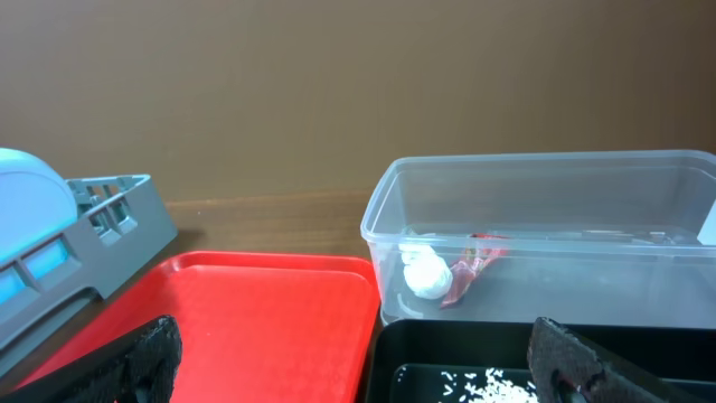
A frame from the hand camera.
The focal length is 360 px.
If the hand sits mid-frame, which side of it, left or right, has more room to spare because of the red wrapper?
left
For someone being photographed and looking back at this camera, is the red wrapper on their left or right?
left
